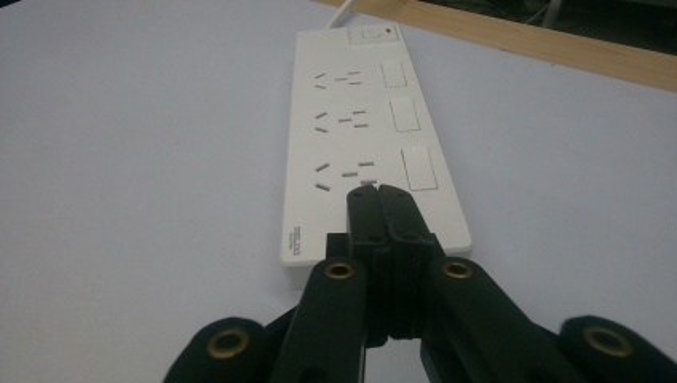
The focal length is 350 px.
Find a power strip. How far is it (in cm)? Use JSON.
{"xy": [363, 136], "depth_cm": 19.7}
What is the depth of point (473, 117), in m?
0.239
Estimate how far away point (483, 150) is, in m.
0.218
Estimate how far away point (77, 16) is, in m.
0.405
